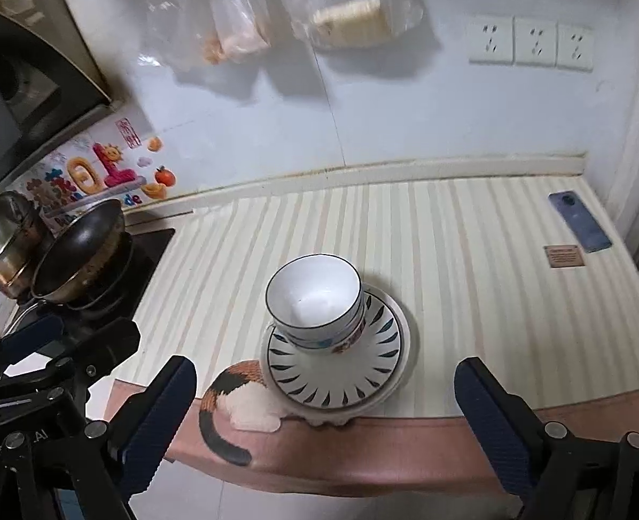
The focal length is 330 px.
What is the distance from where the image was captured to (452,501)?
76.9 cm

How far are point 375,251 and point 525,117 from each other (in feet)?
1.272

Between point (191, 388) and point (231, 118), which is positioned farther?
point (231, 118)

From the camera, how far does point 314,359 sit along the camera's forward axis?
420mm

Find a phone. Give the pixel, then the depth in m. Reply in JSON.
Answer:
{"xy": [580, 221], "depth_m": 0.453}

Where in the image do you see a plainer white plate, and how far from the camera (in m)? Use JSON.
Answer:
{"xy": [404, 363], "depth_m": 0.368}

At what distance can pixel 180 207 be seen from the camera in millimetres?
772

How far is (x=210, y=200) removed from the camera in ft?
2.449

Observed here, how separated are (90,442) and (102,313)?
68.7 centimetres

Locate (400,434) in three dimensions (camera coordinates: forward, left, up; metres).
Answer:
(0.348, -0.097, -0.208)

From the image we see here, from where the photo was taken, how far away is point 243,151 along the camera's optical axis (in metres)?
0.650

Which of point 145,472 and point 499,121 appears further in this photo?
point 499,121

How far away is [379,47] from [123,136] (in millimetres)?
580

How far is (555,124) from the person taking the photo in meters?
0.476

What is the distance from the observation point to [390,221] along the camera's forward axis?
577 millimetres

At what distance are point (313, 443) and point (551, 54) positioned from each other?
0.703 metres

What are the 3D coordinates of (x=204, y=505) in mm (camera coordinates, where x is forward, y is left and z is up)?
(938, 436, -919)

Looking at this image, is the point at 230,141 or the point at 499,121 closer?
the point at 499,121

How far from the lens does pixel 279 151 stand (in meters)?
0.644
